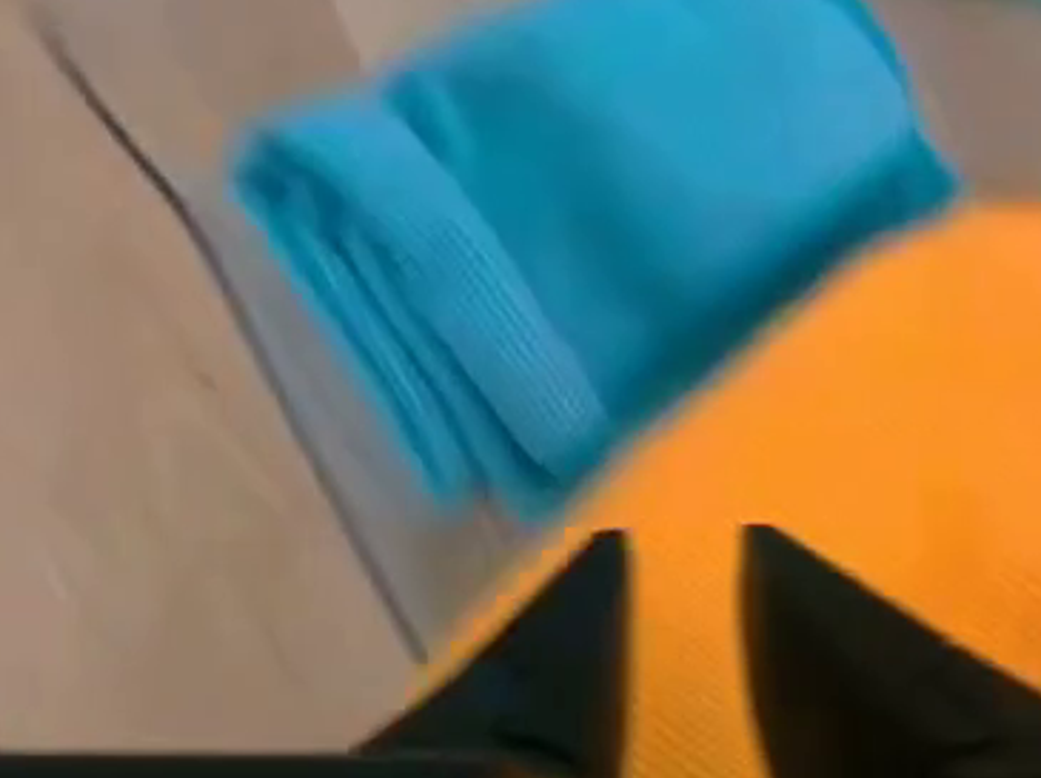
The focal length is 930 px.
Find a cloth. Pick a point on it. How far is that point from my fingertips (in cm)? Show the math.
Where the fingertips would meet: pixel (683, 562), depth ≈ 10.9 cm
Cloth: pixel (546, 212), depth ≈ 19.5 cm
Ahead = object depth - fingertip depth = 19.5 - 10.9 = 8.6 cm
Right of the fingertips ≈ -2.0 cm
Down from the fingertips ≈ -5.9 cm
Total distance = √(ahead² + right² + down²) = √(8.6² + (-2.0)² + (-5.9)²) = 10.6 cm
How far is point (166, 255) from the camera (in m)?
0.24
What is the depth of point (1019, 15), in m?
0.24
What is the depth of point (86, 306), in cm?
24.3
